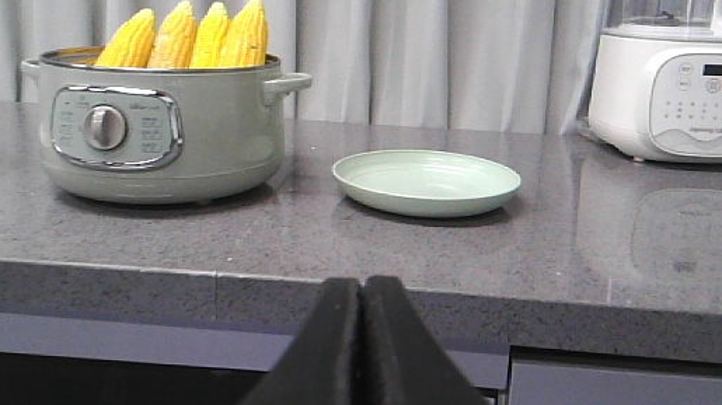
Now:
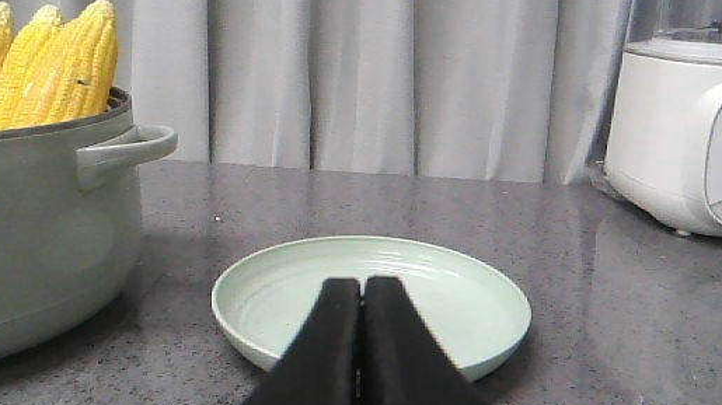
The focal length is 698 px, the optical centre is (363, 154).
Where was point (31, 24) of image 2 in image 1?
[209, 14]
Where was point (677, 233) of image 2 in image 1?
[635, 160]
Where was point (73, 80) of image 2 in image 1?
[249, 46]
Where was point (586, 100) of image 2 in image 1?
[576, 71]
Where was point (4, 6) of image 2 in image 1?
[189, 2]
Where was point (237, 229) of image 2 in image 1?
[328, 153]
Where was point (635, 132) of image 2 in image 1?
[607, 90]
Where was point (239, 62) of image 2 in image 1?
[317, 45]
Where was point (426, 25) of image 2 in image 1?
[457, 17]
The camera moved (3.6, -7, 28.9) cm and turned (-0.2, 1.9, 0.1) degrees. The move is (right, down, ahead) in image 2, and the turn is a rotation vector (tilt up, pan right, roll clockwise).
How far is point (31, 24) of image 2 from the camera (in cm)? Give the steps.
In image 1: (209, 14)
Lens distortion: small
Corrected for the turn = (209, 14) rotated by (0.2, -1.9, -0.1) degrees = (184, 11)
Shift in x = 184 - 31 = 153 px
Pixels from centre = 184 - 363 = -179 px
Depth = (focal length · move right - pixels from centre · move ahead) / shift = (698 · 3.6 - (-179) · 28.9) / 153 = (2512.8 - (-5173.1)) / 153 = 7685.9 / 153 = 50.2 cm
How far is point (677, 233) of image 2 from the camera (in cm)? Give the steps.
In image 1: (635, 160)
Lens distortion: small
Corrected for the turn = (635, 160) rotated by (0.2, -1.9, -0.1) degrees = (609, 157)
Shift in y = 157 - 233 = -76 px
Pixels from centre = 157 - 154 = 3 px
Depth = (focal length · move down - pixels from centre · move ahead) / shift = (698 · (-7) - 3 · 28.9) / (-76) = (-4886 - 86.7) / (-76) = -4972.7 / (-76) = 65.4 cm
